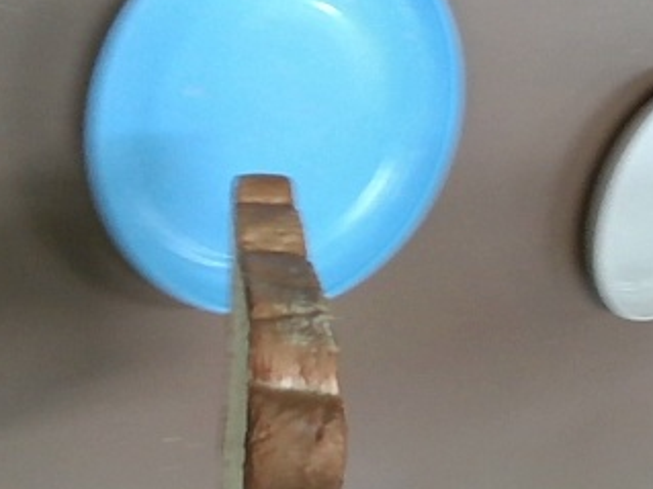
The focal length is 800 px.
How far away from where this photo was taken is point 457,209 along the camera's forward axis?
0.497 m

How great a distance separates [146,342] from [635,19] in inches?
14.74

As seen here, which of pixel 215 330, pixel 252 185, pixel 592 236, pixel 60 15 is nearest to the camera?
pixel 252 185

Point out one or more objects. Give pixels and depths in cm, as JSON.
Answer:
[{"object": "bare blue plate", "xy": [293, 43], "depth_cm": 38.4}, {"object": "bread slice", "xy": [289, 375], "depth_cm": 13.8}]

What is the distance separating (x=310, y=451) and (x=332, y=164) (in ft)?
0.980

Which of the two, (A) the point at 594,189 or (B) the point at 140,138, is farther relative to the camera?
(A) the point at 594,189

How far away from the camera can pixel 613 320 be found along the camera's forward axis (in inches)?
25.15

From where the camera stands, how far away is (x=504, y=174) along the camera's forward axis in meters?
0.508

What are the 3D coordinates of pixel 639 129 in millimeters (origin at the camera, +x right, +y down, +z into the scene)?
(213, -78, 532)

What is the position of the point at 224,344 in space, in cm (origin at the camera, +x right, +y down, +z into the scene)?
(-5.6, 5.5, 43.8)

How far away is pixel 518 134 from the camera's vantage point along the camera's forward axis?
50.1 cm

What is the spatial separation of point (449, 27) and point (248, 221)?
253 millimetres

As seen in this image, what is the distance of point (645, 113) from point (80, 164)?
37.9 cm

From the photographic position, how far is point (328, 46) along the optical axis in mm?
395

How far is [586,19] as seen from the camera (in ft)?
1.621

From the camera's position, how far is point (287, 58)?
0.384 m

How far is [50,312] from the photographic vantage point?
37.6 cm

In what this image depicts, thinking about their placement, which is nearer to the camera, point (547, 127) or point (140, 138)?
point (140, 138)
